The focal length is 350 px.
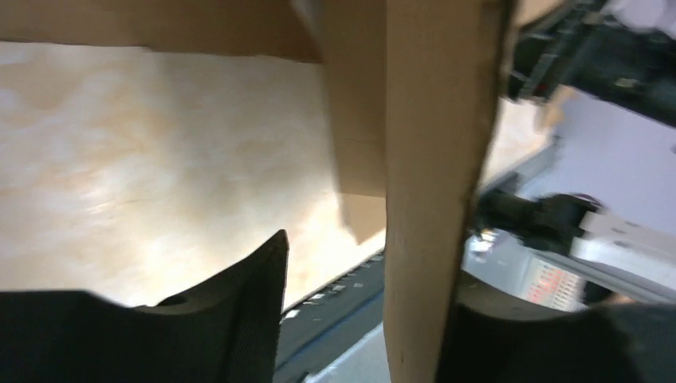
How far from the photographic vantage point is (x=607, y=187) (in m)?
0.741

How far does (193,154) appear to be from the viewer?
0.782ft

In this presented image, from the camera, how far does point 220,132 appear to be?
0.808 feet

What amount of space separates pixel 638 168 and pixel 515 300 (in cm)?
83.2

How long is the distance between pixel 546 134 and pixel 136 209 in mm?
729

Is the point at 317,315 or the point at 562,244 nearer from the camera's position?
the point at 317,315

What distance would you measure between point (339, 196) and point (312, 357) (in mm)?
194

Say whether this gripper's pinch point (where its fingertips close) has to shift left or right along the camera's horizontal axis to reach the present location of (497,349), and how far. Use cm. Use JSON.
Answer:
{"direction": "right", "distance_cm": 2.2}

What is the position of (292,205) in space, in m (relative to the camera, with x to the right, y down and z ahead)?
(-0.046, 0.013, 0.313)

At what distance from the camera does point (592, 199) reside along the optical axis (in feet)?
2.502

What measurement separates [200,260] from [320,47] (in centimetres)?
19.4

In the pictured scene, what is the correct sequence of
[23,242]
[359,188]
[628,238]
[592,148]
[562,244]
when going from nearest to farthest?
[23,242]
[359,188]
[628,238]
[562,244]
[592,148]

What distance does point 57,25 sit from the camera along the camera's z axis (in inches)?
6.77

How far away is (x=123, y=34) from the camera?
7.50 inches

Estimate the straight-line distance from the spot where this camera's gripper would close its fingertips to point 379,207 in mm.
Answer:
249

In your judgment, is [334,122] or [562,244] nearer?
[334,122]

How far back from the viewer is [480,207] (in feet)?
1.934

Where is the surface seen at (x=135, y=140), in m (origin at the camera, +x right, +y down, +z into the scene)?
(-0.129, -0.031, 0.212)

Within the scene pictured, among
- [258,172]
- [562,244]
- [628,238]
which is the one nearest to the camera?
[258,172]

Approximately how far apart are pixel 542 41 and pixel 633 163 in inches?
22.85

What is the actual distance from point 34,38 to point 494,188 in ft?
1.984

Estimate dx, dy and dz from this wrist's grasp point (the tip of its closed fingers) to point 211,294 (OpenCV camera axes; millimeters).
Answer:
(-30, 4, -70)

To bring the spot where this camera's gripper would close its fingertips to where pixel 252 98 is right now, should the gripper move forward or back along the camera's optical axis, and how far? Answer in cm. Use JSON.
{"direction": "forward", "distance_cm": 10.5}

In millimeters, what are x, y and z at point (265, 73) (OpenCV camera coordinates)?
(-58, -88, 255)

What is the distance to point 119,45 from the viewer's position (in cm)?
19.1

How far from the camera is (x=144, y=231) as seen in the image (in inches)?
9.16

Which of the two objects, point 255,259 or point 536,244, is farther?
point 536,244
